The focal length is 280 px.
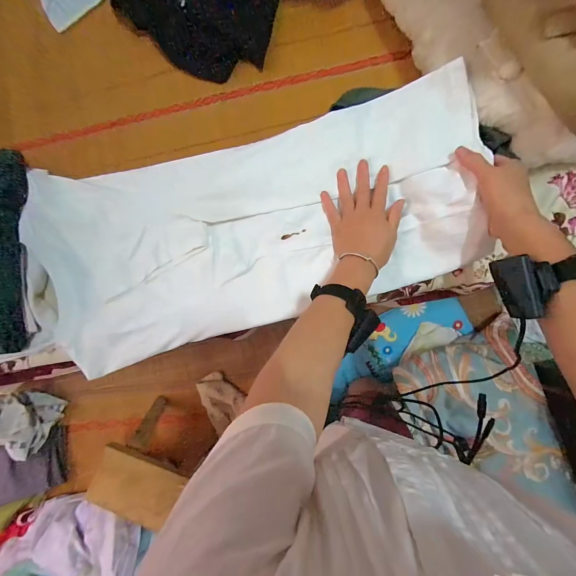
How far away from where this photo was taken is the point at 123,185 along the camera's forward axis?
440 millimetres

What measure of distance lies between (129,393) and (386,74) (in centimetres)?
107.8

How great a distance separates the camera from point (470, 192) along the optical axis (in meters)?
0.380

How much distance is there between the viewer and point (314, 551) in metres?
0.163

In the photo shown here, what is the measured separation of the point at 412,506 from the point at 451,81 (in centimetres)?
50.3

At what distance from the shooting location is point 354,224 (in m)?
0.437

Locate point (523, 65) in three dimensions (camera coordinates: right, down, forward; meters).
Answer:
(0.301, -0.285, 0.355)

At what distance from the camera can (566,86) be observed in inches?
12.42

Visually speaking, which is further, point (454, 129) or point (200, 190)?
point (200, 190)

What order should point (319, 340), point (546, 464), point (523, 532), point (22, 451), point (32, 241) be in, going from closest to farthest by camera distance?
point (523, 532) → point (319, 340) → point (32, 241) → point (546, 464) → point (22, 451)

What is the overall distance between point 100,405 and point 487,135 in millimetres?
1191

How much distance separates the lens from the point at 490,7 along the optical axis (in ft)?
1.210

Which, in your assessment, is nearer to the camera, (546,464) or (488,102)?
(488,102)

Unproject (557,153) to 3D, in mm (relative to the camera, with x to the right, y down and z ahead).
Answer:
(381, -191, 392)

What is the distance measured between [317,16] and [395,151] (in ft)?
0.889

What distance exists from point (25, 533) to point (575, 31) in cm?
155.0

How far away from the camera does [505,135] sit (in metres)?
0.399

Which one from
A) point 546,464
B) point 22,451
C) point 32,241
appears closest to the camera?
point 32,241

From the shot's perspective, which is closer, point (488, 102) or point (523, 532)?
point (523, 532)

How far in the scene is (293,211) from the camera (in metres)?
0.459

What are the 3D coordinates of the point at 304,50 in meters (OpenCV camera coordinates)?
(0.028, -0.410, 0.479)

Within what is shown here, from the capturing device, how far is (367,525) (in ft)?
0.627

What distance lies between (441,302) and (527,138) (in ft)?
1.802
